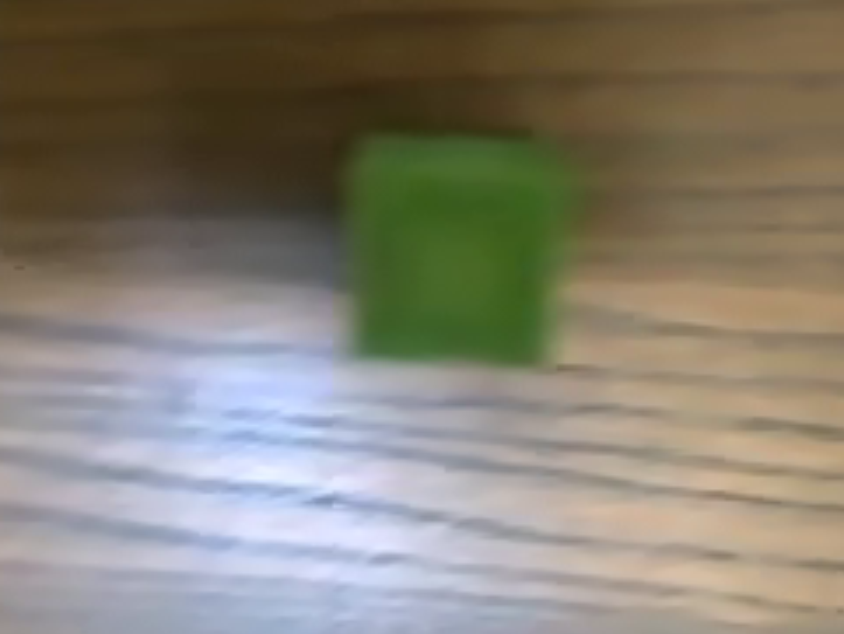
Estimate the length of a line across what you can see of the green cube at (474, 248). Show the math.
Actual size: about 2.7 cm
Endpoints: (348, 248), (562, 248)
Size in the image = 562 - 348 = 214 px
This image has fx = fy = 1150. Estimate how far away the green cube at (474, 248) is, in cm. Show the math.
Depth = focal length * actual size / size in the image = 1150 * 2.7 / 214 = 14.5 cm
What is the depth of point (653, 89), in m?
0.167
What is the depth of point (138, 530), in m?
0.182
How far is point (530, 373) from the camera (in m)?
0.175
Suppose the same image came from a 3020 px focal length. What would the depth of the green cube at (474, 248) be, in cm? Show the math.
Depth = focal length * actual size / size in the image = 3020 * 2.7 / 214 = 38.1 cm
